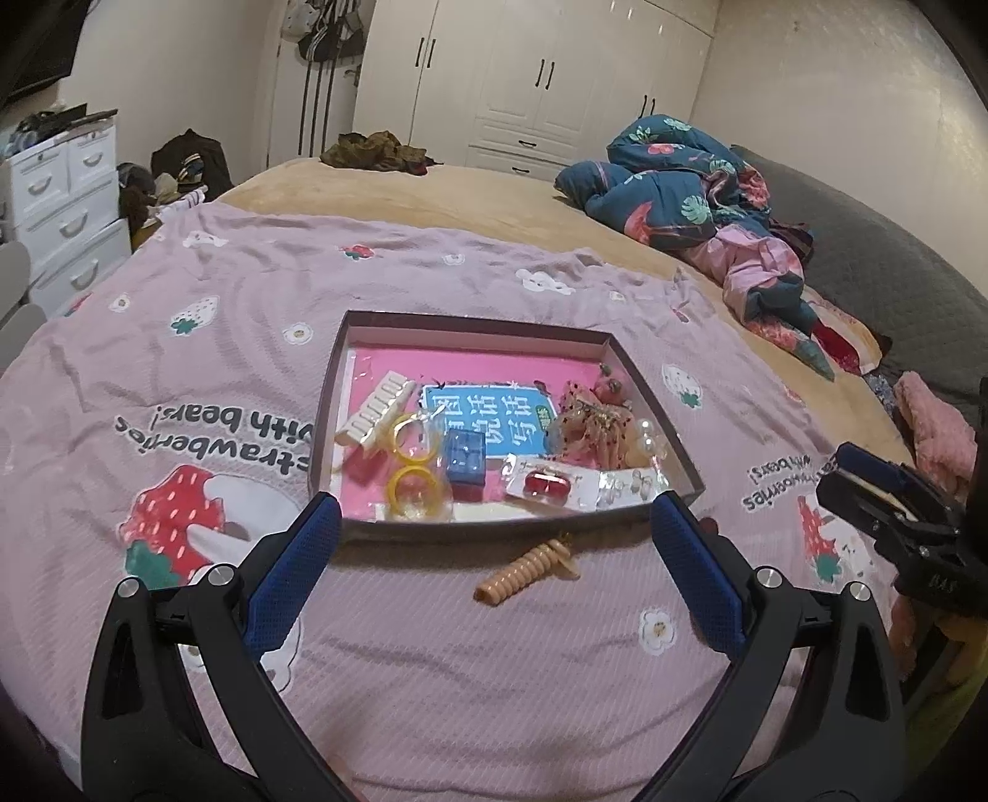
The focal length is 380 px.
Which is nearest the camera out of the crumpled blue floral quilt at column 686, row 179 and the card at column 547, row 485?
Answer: The closer one is the card.
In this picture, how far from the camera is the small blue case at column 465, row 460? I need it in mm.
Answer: Approximately 269 mm.
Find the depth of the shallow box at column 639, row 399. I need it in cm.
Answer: Roughly 38.2 cm from the viewpoint.
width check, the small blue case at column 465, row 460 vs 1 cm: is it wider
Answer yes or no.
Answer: yes
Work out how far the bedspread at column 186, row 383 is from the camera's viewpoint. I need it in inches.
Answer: I'd estimate 10.5 in.
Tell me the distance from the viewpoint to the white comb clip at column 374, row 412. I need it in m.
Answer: About 0.265 m from the camera.
